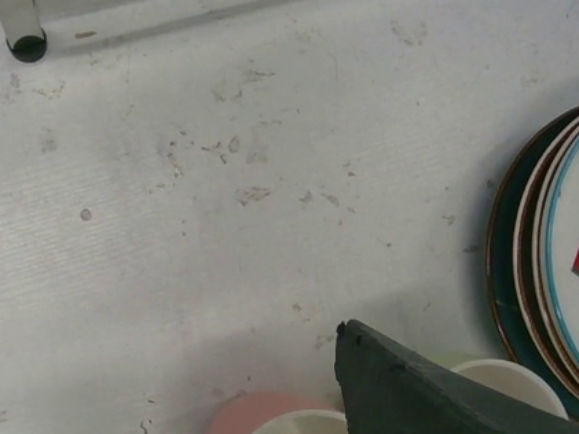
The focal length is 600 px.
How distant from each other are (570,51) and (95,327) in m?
0.36

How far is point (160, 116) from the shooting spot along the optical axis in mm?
359

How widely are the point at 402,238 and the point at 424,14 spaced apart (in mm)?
148

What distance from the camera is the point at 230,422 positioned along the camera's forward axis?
30.1 centimetres

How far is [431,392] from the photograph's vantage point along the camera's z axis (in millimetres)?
98

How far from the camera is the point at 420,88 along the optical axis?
412 mm

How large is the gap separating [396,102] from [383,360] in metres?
0.31

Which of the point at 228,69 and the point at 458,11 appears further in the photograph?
the point at 458,11

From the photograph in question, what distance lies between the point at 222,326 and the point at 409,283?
12.2 centimetres

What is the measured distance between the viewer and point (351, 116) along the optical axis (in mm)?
395

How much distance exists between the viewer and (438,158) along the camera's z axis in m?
0.41

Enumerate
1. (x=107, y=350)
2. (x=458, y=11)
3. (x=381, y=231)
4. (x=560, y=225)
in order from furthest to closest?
(x=458, y=11)
(x=381, y=231)
(x=560, y=225)
(x=107, y=350)

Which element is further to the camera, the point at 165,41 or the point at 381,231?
the point at 381,231

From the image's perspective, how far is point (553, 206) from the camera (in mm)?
347

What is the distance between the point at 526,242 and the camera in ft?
1.17

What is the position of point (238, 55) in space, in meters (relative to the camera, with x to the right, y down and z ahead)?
(-0.033, -0.100, 0.379)

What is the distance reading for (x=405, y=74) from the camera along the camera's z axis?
410 mm

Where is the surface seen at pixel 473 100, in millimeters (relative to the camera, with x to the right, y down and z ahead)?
(117, -75, 422)

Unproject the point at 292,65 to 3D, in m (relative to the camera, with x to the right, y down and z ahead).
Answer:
(0.000, -0.095, 0.388)

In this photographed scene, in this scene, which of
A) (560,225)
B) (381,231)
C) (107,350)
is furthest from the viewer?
(381,231)

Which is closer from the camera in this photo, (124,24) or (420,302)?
(124,24)

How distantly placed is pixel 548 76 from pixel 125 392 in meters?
0.34

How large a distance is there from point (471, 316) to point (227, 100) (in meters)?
0.21
